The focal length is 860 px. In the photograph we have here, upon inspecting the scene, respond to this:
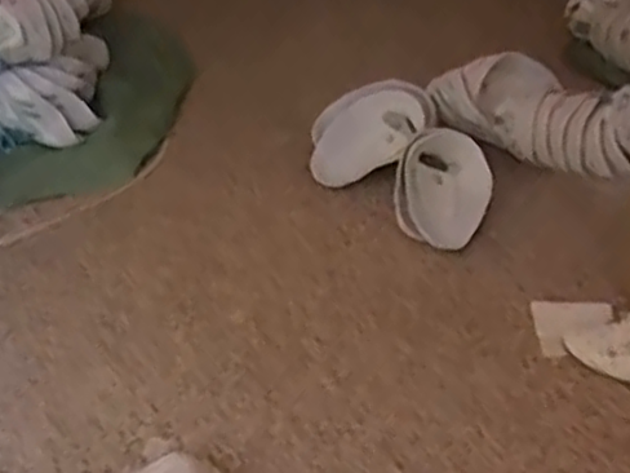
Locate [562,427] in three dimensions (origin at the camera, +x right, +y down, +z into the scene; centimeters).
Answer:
(31.5, 24.3, 108.7)

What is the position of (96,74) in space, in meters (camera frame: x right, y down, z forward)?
(-0.441, -0.327, 1.763)

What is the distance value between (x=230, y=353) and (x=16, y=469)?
12.06 inches

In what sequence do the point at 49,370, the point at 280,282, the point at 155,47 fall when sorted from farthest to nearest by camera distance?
the point at 155,47, the point at 280,282, the point at 49,370

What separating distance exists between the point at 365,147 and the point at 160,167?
1.227ft

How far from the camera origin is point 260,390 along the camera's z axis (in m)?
1.141

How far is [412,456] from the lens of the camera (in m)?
1.050

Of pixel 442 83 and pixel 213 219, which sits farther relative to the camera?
pixel 442 83

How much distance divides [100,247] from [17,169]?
10.67 inches

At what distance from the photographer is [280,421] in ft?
3.605

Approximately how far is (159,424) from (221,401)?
0.085 meters

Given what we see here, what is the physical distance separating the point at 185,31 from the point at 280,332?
3.214 ft

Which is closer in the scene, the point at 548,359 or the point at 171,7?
the point at 548,359

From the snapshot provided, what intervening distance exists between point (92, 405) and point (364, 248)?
486 mm

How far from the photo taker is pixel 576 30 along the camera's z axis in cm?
196.1

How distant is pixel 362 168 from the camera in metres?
1.528

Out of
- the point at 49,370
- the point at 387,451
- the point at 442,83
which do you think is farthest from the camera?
the point at 442,83

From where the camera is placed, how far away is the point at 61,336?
1216mm

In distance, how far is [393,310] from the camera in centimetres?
123.7

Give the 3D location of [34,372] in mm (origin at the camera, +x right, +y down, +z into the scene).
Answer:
(-373, 181, 1166)

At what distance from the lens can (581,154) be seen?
147.6cm

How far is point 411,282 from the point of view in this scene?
128.4 cm
